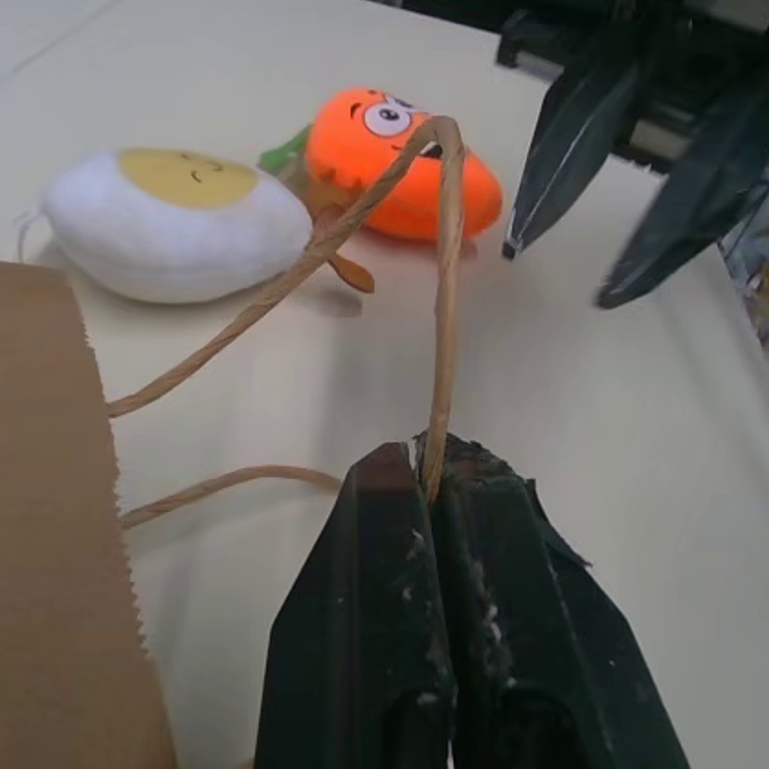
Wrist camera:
For my lab report, what is the width of the white egg plush at pixel [171, 226]? Don't use digits.
Five centimetres
Out of the orange carrot plush at pixel [362, 125] and the white egg plush at pixel [171, 226], which one is the farther away?
The orange carrot plush
Determine the length of the white egg plush at pixel [171, 226]. Don't use digits.
Nine centimetres
